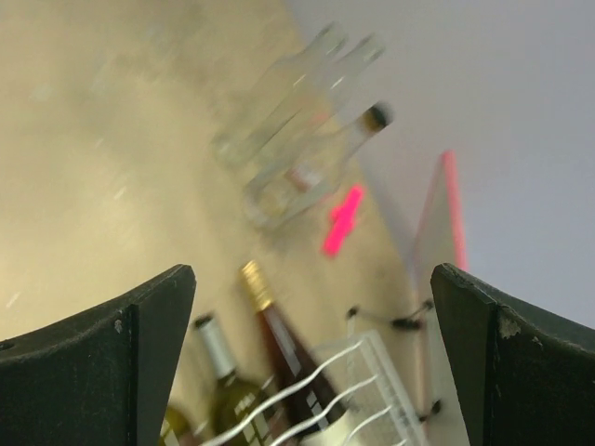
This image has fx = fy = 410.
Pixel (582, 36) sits 20.4 inches from the camera.
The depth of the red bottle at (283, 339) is 19.6 inches.
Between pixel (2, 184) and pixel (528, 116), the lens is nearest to pixel (2, 184).
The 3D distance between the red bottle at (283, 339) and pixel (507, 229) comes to 16.0 inches.
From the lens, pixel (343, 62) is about 20.1 inches away.
